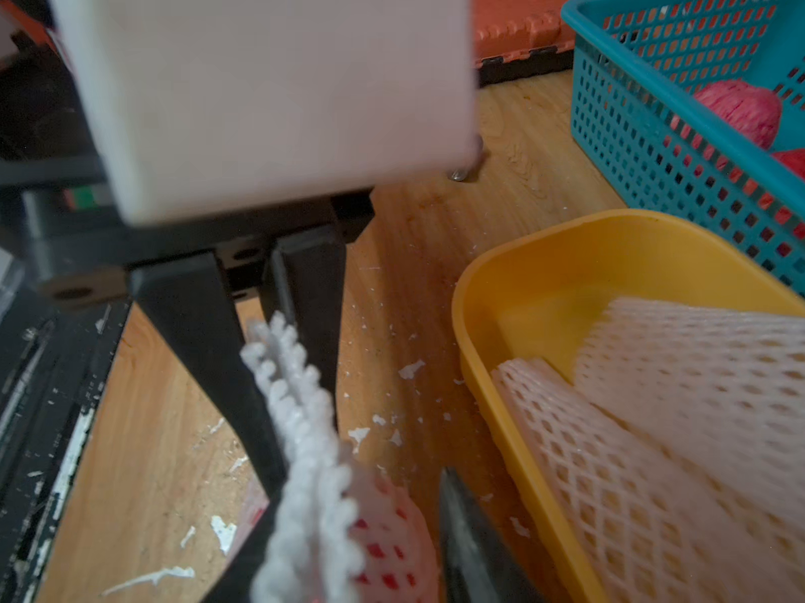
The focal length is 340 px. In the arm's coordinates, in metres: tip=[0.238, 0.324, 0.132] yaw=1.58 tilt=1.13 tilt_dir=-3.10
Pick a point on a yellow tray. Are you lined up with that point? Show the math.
Yellow tray: at (532, 296)
Where the gripper would land if lowered straight down: (389, 532)
Error right in the picture ≈ 0.107 m
Error up in the picture ≈ 0.133 m
Picture right, in the arm's axes = (cos(yaw), sin(yaw)) = (cos(1.58), sin(1.58)) = (-0.009, 1.000)
Picture up, in the arm's axes = (-sin(yaw), cos(yaw)) = (-1.000, -0.009)
Move = error right × picture right + error up × picture up = 0.107 × (-0.009, 1.000) + 0.133 × (-1.000, -0.009) = (-0.134, 0.106) m
Target = tip + move = (0.238, 0.324) + (-0.134, 0.106) = (0.104, 0.430) m
Distance to move = √((-0.134)² + 0.106²) = 0.171 m
Lined up (within 0.02 m)? 0.171 ≥ 0.02, so no
